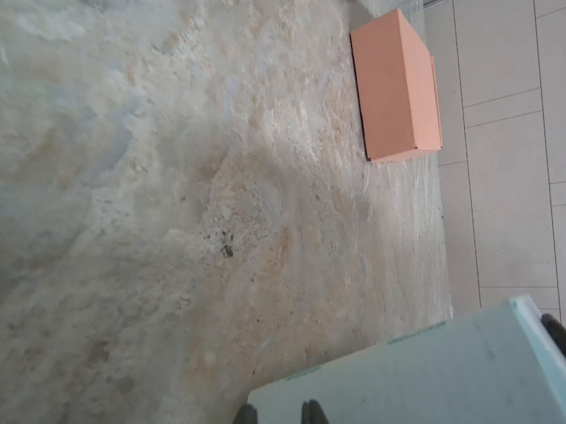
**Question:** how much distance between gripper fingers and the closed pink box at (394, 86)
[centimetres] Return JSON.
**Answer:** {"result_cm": 25.4}

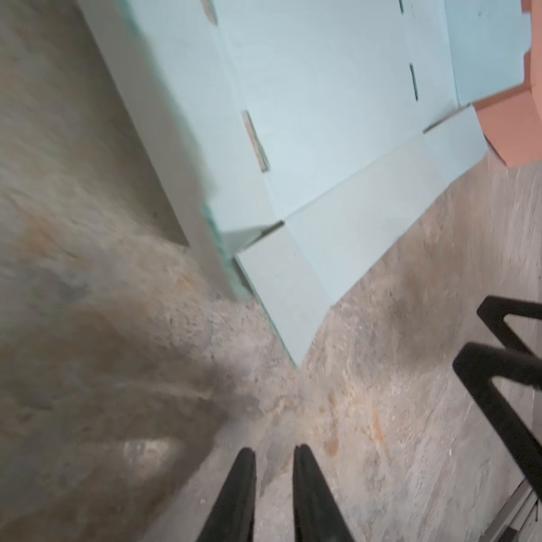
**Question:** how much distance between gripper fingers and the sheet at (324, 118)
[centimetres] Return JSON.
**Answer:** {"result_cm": 12.4}

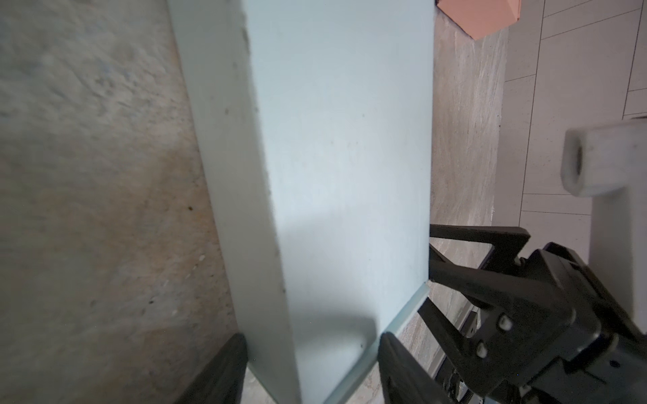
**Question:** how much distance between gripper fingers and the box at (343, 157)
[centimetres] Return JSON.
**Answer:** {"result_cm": 7.2}

